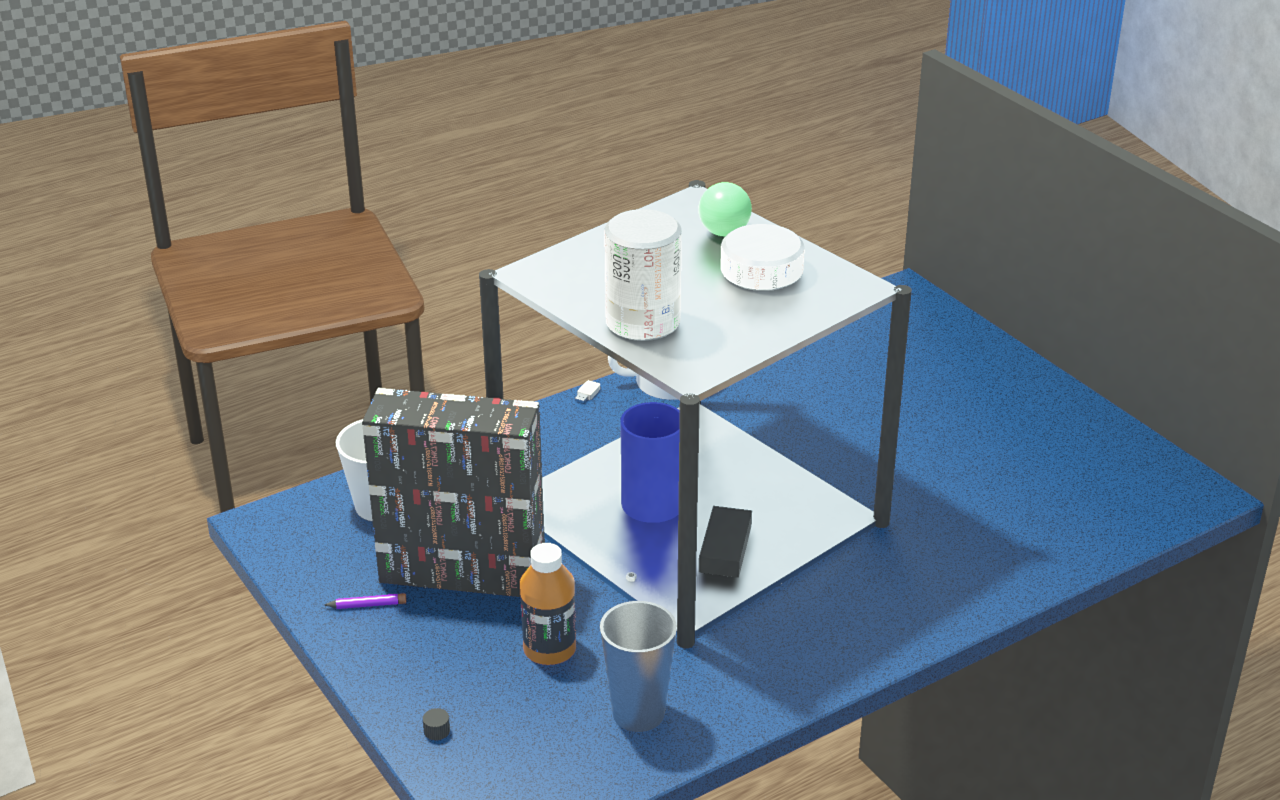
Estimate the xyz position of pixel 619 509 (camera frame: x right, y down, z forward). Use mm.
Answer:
(-23, 122, 2071)

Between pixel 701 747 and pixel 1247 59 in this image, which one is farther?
pixel 1247 59

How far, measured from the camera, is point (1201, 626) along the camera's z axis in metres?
2.245

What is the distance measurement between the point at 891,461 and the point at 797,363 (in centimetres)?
35.1

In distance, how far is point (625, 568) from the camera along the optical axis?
1986 mm

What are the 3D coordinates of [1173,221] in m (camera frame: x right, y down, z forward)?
(0.597, -0.200, 2.074)

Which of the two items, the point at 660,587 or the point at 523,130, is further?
the point at 523,130

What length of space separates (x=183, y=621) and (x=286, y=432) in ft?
1.951

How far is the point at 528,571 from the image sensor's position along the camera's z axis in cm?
183.8

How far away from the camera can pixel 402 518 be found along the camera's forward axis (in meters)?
1.923

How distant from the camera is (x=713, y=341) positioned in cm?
181.2

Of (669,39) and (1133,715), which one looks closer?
(1133,715)

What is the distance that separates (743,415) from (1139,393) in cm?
47.2

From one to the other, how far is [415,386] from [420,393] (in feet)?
5.158

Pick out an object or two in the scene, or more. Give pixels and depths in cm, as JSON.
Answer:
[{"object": "can", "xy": [762, 257], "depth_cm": 187.6}, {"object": "mug", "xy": [650, 461], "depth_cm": 200.3}]

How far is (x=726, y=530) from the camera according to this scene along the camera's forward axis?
200.3cm

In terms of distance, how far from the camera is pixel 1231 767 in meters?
3.048

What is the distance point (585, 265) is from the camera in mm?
1933
